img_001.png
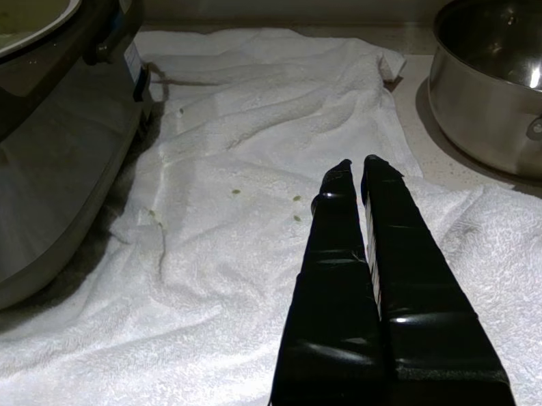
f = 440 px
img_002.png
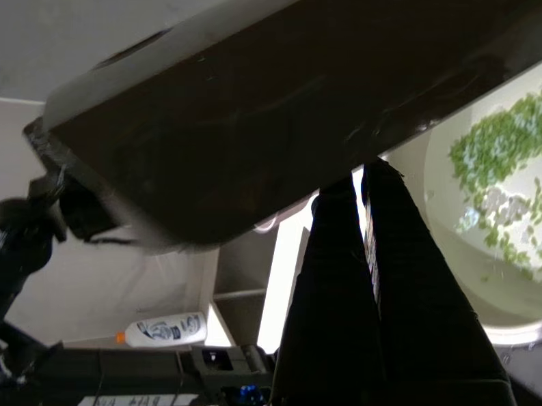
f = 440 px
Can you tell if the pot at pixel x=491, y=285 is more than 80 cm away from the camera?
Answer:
Nope.
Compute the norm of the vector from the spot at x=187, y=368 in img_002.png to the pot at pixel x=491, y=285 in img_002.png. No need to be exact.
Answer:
36 cm
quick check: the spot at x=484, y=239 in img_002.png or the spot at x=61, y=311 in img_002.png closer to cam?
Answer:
The spot at x=484, y=239 in img_002.png is closer to the camera.
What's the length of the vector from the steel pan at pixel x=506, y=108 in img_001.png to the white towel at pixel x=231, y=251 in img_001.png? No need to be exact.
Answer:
approx 28 cm
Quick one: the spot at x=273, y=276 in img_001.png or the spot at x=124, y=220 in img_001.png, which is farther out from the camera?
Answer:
It's the spot at x=124, y=220 in img_001.png.
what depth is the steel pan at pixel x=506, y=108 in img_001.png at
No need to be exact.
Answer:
38 cm from the camera.
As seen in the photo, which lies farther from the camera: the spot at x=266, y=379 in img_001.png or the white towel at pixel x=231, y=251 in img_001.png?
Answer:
The white towel at pixel x=231, y=251 in img_001.png.
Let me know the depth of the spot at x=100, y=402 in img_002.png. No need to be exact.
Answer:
Its depth is about 50 cm.
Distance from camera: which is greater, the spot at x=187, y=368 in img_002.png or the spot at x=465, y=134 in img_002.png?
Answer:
Probably the spot at x=187, y=368 in img_002.png.
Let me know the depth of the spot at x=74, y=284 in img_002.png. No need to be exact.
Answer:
Estimated at 137 cm.
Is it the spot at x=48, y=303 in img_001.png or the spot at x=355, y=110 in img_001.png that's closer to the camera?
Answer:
Should be the spot at x=48, y=303 in img_001.png.
